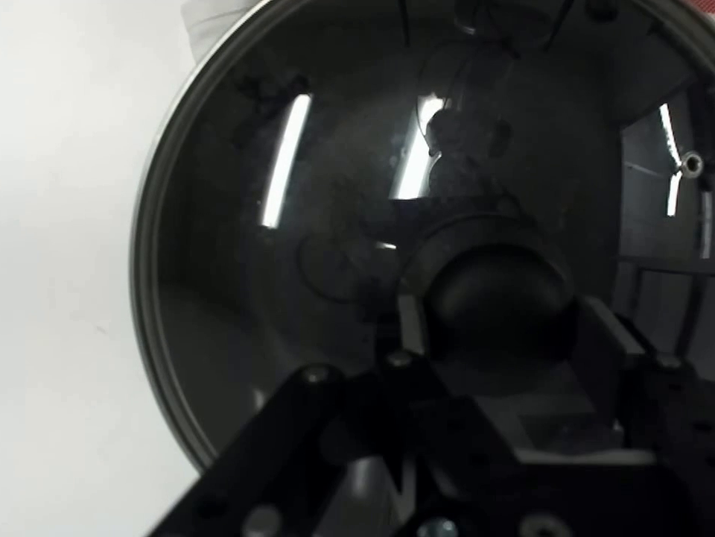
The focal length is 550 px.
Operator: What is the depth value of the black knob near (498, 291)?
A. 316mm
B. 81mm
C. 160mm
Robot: C. 160mm
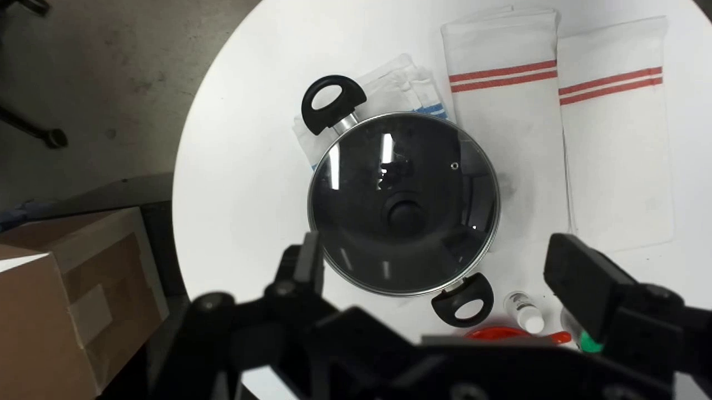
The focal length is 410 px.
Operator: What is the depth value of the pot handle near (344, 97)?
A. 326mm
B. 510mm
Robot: B. 510mm
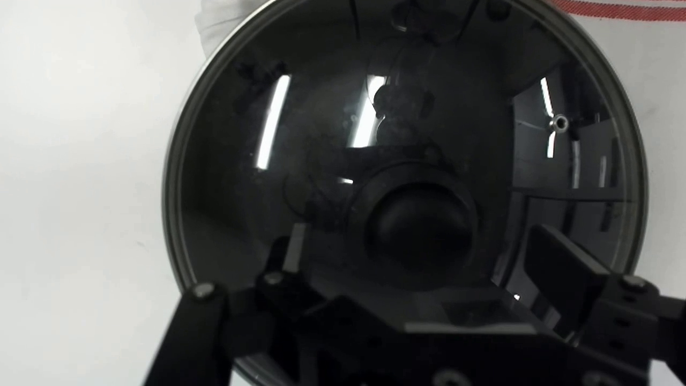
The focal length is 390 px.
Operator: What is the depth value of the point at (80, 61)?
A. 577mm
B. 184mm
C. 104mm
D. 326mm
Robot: D. 326mm
